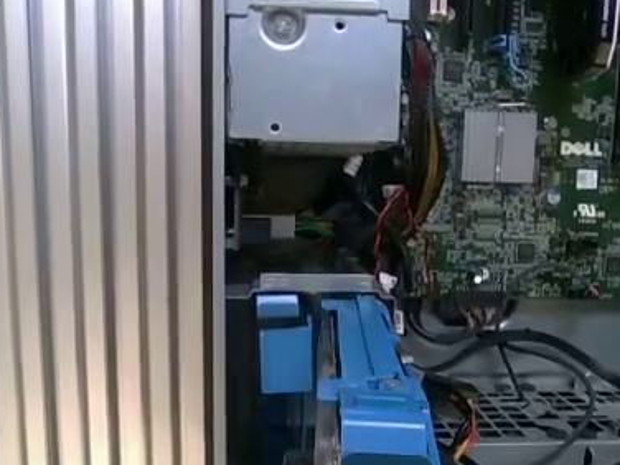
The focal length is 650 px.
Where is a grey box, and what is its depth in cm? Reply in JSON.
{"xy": [498, 139], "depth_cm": 38.0}
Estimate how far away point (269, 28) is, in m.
0.232
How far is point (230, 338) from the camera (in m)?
0.267
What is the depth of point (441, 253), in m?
0.398
